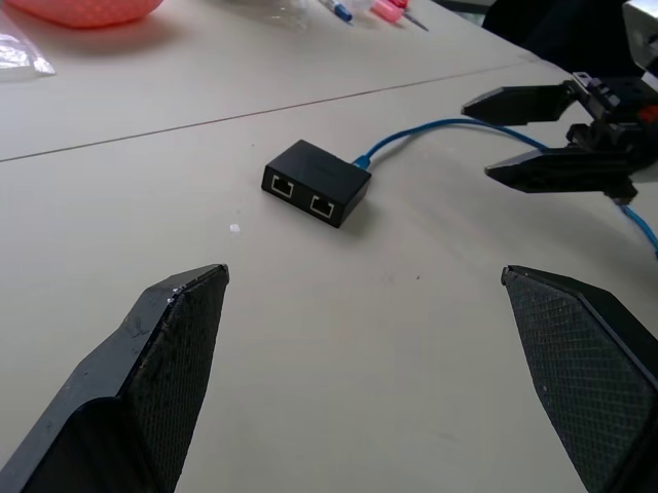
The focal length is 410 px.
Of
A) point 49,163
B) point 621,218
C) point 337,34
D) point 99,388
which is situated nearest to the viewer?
point 99,388

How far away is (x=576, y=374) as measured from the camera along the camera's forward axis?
7.3 cm

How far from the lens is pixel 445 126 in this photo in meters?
0.375

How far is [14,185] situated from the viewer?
0.194 meters

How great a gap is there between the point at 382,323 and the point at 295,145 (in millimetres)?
128

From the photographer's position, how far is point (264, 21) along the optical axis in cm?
44.1

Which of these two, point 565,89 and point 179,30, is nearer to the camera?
point 565,89

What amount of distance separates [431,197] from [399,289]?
97 mm

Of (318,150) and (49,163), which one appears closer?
(49,163)

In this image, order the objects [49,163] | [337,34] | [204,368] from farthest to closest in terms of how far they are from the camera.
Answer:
[337,34] → [49,163] → [204,368]

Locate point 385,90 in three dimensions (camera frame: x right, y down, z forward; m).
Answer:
(0.055, -0.154, 0.397)

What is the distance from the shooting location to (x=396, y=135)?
12.84 inches

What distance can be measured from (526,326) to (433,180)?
0.223 metres

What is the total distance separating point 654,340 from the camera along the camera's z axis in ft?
0.215

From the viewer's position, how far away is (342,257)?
0.221 meters

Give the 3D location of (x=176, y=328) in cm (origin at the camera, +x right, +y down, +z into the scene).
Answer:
(-2.6, 1.4, 7.0)

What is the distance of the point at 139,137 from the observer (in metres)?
0.246

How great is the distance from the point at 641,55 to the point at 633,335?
0.251 m

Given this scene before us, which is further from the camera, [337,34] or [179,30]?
[337,34]

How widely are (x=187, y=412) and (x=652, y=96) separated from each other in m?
0.301

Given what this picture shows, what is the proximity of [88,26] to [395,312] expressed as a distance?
1.086ft

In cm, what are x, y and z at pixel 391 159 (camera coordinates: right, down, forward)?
(4.7, -6.7, 30.8)

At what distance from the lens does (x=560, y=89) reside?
0.897ft
